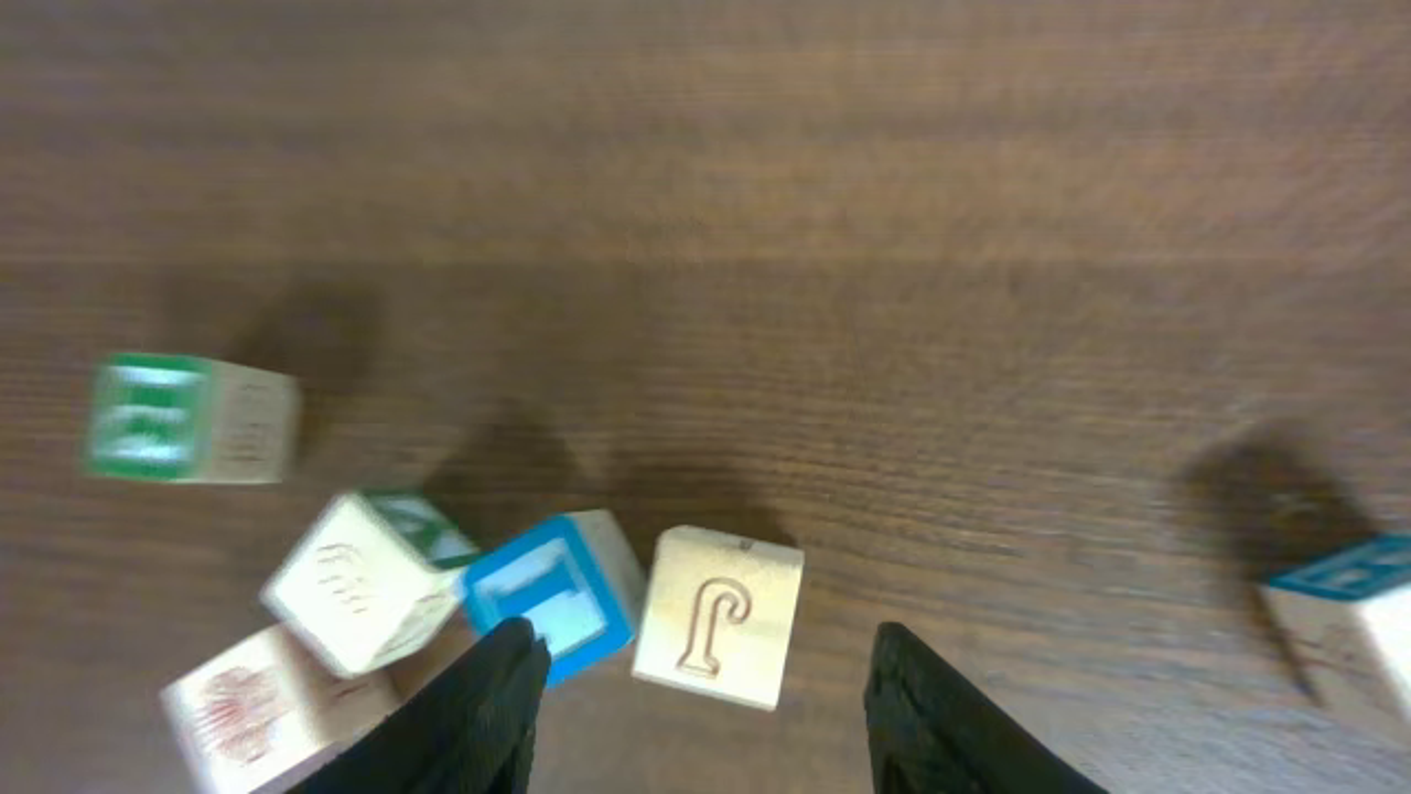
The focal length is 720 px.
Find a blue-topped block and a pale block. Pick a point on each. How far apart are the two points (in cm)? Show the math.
Blue-topped block: at (561, 576), depth ≈ 15.2 cm
Pale block: at (722, 594), depth ≈ 14.7 cm
Gap across the image ≈ 3.4 cm
Depth gap = 15.2 - 14.7 = 0.5 cm
Distance = √(gap across the image² + depth gap²) = √(3.4² + 0.5²) = 3.4 cm
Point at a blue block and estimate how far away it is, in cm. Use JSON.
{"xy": [1363, 572], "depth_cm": 14.4}
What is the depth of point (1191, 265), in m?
0.173
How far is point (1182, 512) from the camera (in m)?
0.166
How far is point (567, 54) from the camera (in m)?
0.204
